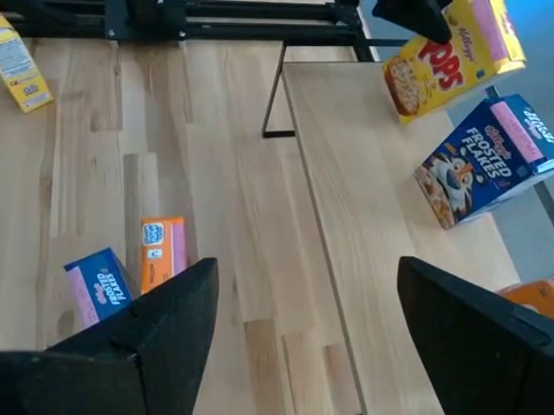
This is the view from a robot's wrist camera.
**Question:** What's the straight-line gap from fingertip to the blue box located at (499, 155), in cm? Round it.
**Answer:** Approximately 27 cm

